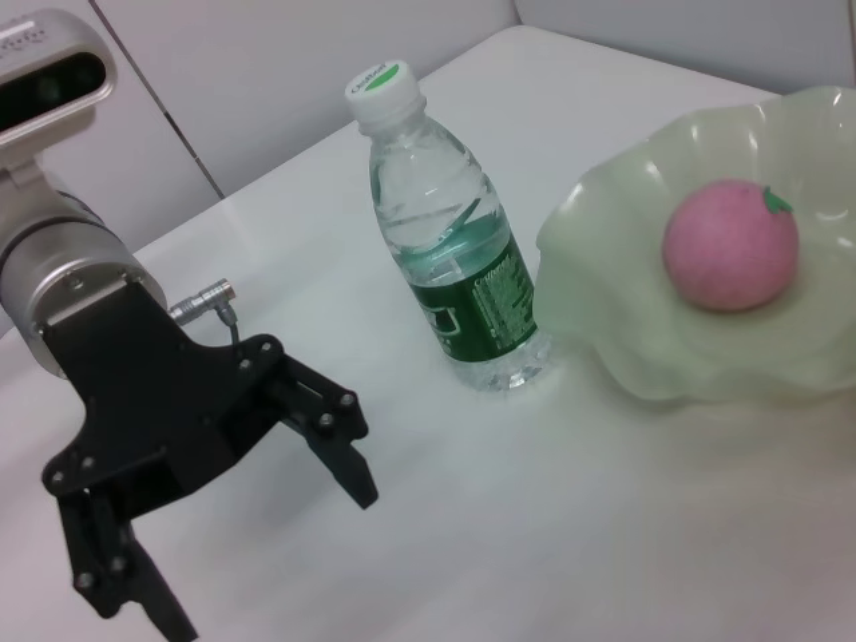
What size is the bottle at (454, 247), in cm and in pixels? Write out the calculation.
Real span ~ 18.1 cm
Edge pixels: (371, 68), (518, 385)
Span in pixels = sqrt((518 - 371)**2 + (385 - 68)**2) = 349 px
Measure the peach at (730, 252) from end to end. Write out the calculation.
Real span ~ 6.4 cm
Edge pixels: (730, 179), (730, 312)
Span in pixels = 312 - 179 = 133 px
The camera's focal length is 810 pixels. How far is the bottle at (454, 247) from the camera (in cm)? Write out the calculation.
Distance from the camera = focal length * real span / span in pixels = 810 * 18.1 / 349 = 42.0 cm
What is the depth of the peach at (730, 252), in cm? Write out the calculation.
Distance from the camera = focal length * real span / span in pixels = 810 * 6.4 / 133 = 39.0 cm
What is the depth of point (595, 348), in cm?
36.1
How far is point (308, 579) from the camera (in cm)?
39.6
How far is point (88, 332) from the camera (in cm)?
30.4
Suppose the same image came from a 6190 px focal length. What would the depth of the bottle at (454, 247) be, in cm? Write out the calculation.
Distance from the camera = focal length * real span / span in pixels = 6190 * 18.1 / 349 = 321.0 cm
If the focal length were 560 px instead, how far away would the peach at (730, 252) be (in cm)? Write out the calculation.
Distance from the camera = focal length * real span / span in pixels = 560 * 6.4 / 133 = 26.9 cm
